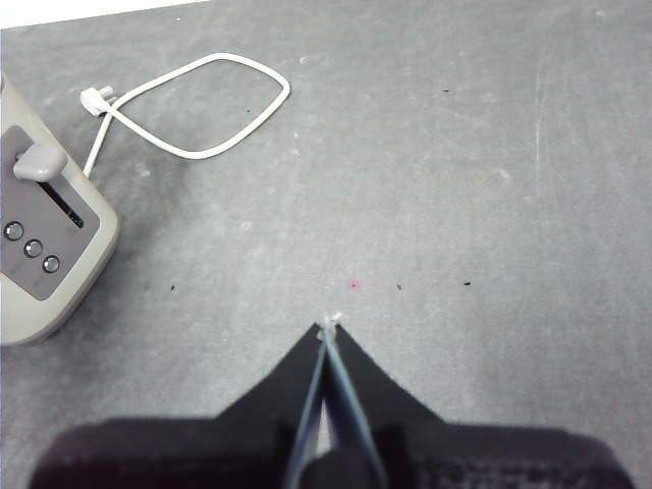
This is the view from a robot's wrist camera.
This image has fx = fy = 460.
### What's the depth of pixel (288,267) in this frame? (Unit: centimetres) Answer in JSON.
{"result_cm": 39.6}

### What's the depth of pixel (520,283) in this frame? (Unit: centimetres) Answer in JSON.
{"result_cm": 35.2}

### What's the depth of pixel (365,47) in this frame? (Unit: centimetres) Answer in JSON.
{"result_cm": 57.5}

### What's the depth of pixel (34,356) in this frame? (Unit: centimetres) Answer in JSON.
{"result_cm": 38.1}

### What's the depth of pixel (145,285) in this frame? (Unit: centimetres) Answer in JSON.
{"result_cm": 40.7}

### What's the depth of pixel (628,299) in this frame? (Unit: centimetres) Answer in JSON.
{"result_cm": 33.2}

